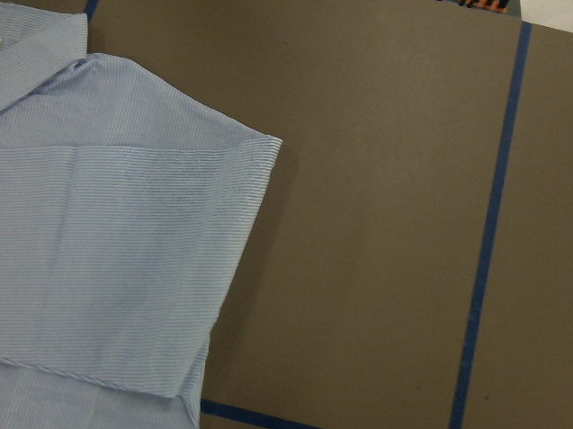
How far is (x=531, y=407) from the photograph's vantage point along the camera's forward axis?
0.33 meters

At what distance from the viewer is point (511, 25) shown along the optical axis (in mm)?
393

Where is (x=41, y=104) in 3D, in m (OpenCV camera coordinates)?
(-0.216, -0.097, 0.367)

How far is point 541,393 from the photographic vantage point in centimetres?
33.1

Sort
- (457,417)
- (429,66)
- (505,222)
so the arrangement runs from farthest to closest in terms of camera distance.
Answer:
(429,66) → (505,222) → (457,417)

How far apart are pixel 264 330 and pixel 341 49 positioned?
0.857 ft

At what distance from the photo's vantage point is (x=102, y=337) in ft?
1.08

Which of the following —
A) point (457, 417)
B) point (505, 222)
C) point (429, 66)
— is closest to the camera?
point (457, 417)

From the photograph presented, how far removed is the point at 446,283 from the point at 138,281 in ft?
0.83

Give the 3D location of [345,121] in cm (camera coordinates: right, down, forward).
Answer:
(5.3, -8.3, 37.1)

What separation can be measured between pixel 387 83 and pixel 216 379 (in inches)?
11.61

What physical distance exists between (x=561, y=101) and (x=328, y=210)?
9.43 inches

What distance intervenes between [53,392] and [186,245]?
0.493 feet

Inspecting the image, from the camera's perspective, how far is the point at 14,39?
14.90 inches

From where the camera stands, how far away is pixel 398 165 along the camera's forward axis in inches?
14.36

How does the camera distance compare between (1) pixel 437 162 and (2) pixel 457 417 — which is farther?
(1) pixel 437 162

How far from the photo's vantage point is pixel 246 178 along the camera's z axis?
1.114 ft

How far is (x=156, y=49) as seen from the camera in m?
0.38

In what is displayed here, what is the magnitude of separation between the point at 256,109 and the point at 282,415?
10.10 inches

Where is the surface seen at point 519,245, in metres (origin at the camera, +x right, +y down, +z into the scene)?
(0.198, 0.026, 0.354)

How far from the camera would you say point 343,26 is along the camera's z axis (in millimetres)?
389

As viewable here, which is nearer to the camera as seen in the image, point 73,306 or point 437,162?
point 73,306
